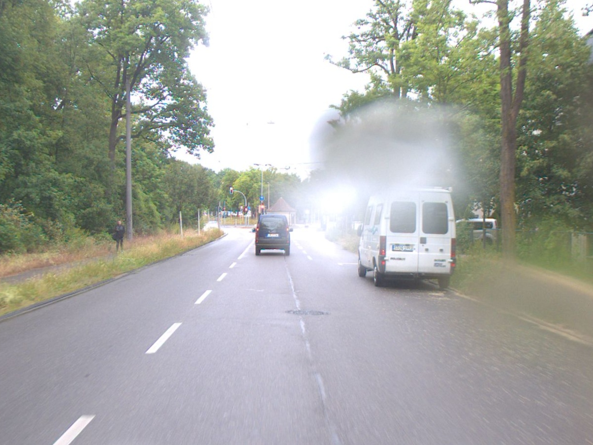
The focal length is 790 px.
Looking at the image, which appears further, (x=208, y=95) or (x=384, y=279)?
(x=208, y=95)

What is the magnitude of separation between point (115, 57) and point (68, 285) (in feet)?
126

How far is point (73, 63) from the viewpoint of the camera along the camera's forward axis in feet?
164

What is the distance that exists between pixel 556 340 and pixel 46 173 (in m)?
35.7

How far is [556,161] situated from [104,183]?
114 ft

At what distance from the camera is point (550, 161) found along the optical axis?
28538 millimetres

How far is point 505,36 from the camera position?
16537 millimetres

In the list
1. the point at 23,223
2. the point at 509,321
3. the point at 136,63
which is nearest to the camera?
the point at 509,321

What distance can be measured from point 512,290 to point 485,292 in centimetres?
84

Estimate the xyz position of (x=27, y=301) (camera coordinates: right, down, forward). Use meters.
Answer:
(-5.45, 1.54, 16.06)

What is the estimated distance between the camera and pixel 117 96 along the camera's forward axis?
185 ft

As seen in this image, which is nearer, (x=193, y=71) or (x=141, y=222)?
(x=193, y=71)

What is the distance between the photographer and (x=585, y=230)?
94.0 feet

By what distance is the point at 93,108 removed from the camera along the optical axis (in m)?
60.2

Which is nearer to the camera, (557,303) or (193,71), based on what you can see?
(557,303)

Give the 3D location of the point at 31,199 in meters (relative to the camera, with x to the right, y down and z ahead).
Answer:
(-13.21, -1.10, 39.56)

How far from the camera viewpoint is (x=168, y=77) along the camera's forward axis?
172 feet

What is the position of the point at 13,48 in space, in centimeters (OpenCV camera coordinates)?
(-1156, -674, 3235)

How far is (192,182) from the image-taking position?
46656 millimetres

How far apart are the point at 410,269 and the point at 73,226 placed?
2613cm

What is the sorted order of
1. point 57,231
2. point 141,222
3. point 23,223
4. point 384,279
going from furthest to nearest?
point 141,222, point 57,231, point 23,223, point 384,279

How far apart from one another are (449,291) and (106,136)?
47434 mm

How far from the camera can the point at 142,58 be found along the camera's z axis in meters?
54.2
